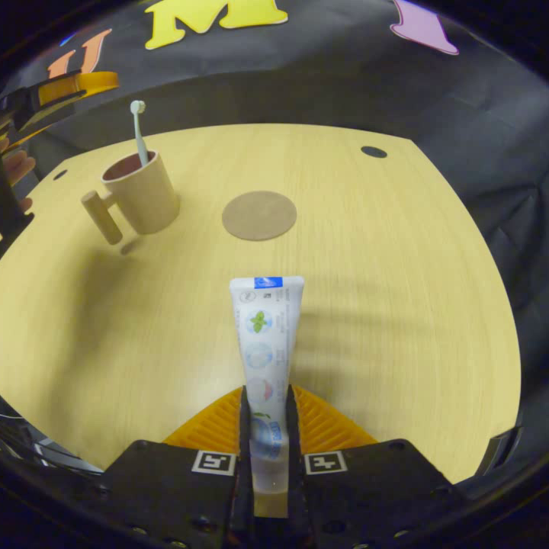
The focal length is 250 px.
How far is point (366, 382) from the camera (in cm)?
19.0
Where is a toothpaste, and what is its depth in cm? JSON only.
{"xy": [265, 335], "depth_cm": 11.9}
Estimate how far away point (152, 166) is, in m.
0.228
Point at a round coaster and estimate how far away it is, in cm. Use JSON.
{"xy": [259, 215], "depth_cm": 30.3}
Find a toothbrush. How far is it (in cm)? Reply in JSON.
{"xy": [142, 149], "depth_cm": 22.9}
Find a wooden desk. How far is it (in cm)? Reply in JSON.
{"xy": [393, 306], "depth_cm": 22.8}
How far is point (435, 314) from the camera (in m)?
0.218
